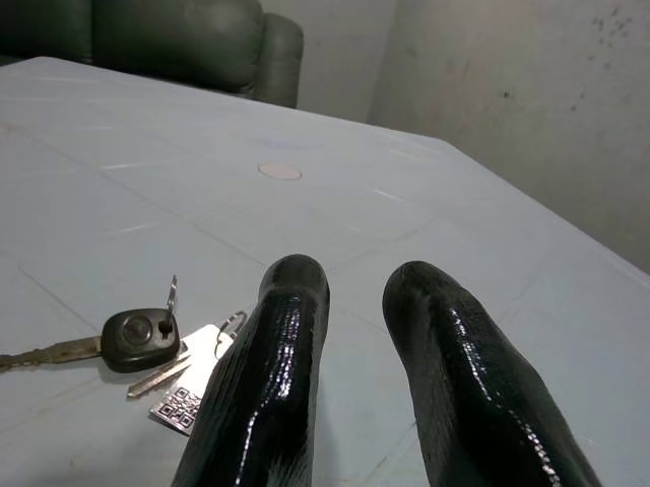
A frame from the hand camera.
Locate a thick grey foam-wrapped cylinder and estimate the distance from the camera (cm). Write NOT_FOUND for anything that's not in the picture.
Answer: NOT_FOUND
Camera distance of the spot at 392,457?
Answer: 16.5 cm
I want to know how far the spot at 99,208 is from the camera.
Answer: 28.2 cm
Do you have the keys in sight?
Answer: yes
